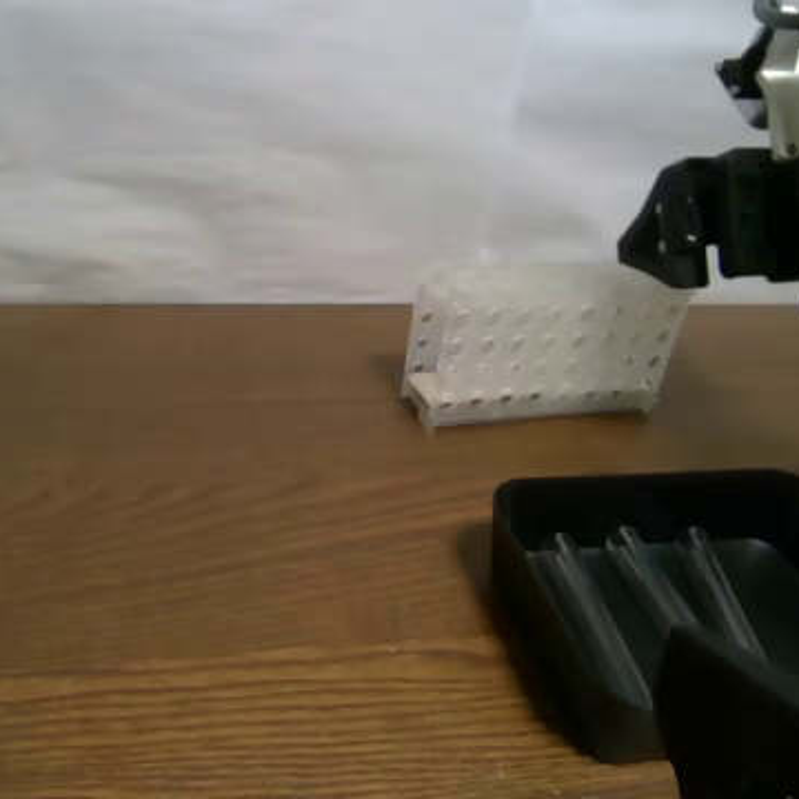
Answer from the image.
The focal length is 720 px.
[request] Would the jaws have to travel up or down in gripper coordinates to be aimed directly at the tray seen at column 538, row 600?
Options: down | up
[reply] down
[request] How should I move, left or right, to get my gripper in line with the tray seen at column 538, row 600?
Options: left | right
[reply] right
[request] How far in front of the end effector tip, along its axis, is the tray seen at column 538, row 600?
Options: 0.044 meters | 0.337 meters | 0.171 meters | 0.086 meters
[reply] 0.171 meters
